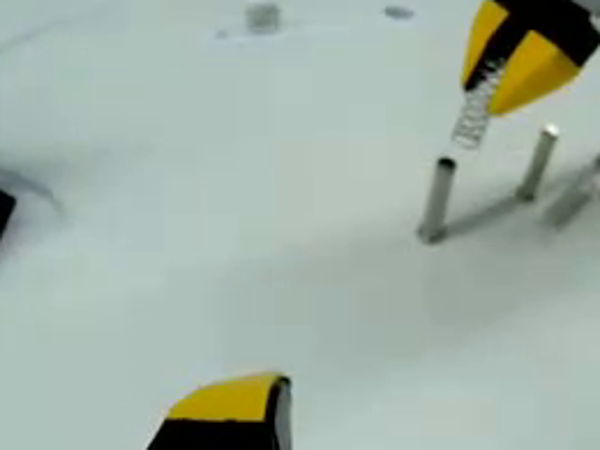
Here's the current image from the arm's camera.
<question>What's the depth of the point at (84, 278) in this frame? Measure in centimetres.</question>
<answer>The depth is 27.3 centimetres.</answer>
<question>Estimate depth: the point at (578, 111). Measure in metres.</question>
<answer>The camera is 0.388 metres from the point at (578, 111).</answer>
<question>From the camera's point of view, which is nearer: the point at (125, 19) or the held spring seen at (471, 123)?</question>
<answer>The held spring seen at (471, 123).</answer>
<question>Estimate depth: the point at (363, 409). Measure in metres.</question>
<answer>The point at (363, 409) sits about 0.219 metres away.</answer>
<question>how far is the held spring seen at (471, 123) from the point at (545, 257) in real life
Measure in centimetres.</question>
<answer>That's roughly 10.6 centimetres.</answer>
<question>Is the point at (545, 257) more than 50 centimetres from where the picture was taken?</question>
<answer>No.</answer>
